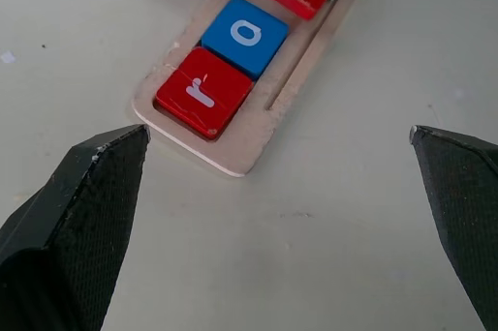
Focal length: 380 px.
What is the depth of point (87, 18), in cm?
17.6
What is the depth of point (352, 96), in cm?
17.3
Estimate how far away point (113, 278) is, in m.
0.077
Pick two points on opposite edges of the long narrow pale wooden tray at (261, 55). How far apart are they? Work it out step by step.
Physical size ~ 6.0 cm
Endpoints: (194, 14), (303, 82)
Size in the image = sqrt((303 - 194)**2 + (82 - 14)**2) = 128 px
